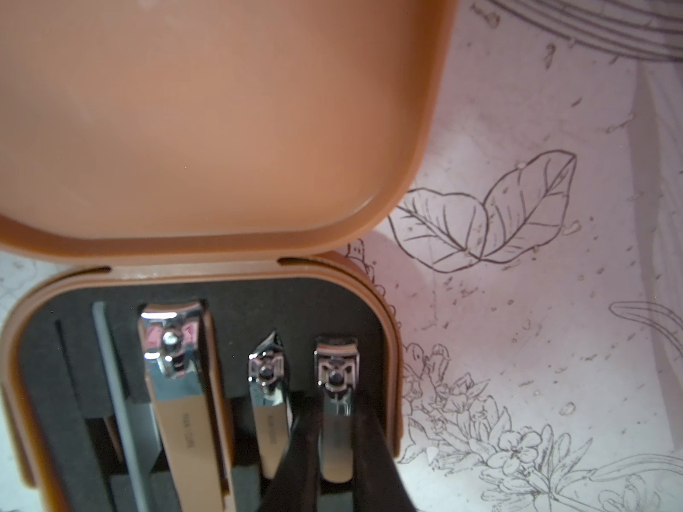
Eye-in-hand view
Operator: What distance is the small clipper at (336, 381) from the camera at in centimetres? Digits only.
Robot: 9.1
Operator: Camera distance of the tan case at (176, 110) in centimetres? Digits only.
Robot: 6.6
Operator: I'd like to know the distance between the small clipper at (336, 381) and the tan case at (176, 110). (Unit: centimetres) Digits only.
Robot: 8.1
Operator: what is distance of the spot at (181, 263) to the camera
(Unit: centimetres) Digits only.
Robot: 7.6
Operator: Estimate depth: the spot at (87, 190). (Unit: centimetres) Digits only.
Robot: 7.1
Operator: Let me check the distance from the spot at (480, 417) to the spot at (205, 107). (Unit: centimetres) Digits only.
Robot: 13.6
